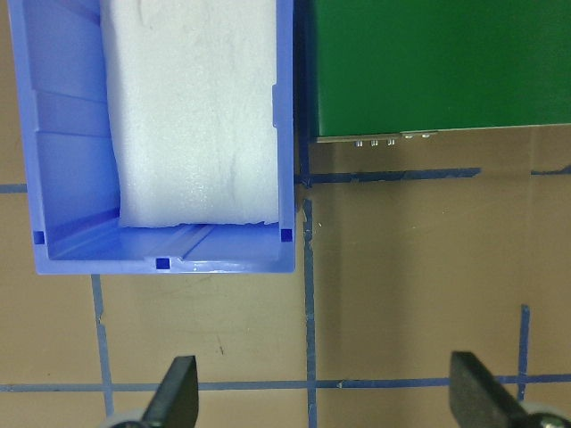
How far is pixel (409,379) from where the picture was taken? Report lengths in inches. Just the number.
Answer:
18.7
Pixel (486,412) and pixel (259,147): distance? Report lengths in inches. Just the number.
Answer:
12.8
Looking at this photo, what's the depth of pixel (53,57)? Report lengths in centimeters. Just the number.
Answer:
32.6
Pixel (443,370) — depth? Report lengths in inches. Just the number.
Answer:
18.6
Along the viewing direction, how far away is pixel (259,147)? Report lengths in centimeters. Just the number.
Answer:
40.5
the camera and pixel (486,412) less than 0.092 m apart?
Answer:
no
